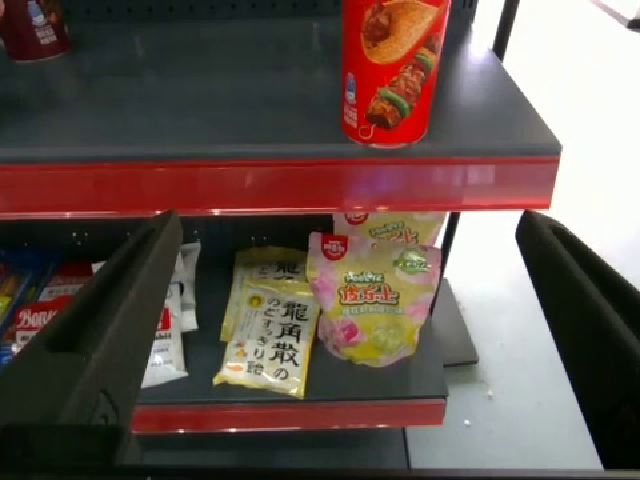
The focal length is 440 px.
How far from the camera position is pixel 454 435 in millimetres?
1147

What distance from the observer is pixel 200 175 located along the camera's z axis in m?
0.31

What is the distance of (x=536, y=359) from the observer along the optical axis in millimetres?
1298

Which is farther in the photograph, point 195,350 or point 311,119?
point 195,350

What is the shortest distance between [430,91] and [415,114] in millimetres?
18

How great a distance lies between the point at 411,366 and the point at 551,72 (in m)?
2.62

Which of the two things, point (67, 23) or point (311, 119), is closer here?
point (311, 119)

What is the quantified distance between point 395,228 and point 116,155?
40.8cm

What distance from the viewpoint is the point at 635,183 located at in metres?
1.93

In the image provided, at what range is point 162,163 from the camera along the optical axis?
0.31 meters

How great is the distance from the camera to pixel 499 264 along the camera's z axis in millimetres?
1564

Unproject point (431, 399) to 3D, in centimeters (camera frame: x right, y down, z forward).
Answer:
(16.5, 23.7, 64.7)

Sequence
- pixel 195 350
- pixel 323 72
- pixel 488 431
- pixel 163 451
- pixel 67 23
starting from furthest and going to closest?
pixel 488 431
pixel 163 451
pixel 195 350
pixel 67 23
pixel 323 72

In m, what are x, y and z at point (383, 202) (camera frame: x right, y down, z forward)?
(0.047, -0.028, 0.325)

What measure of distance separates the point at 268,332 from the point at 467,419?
30.27 inches

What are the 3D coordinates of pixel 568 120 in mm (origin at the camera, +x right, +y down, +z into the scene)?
(1295, -622, 2278)

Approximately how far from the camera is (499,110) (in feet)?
1.17

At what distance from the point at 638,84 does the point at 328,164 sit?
3.01 m

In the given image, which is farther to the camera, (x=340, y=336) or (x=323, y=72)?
(x=340, y=336)

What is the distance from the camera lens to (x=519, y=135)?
32.8cm

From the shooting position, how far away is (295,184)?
316mm

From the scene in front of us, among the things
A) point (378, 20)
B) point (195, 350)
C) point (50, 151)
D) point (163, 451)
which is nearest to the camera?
point (378, 20)

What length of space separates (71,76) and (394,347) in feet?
1.74
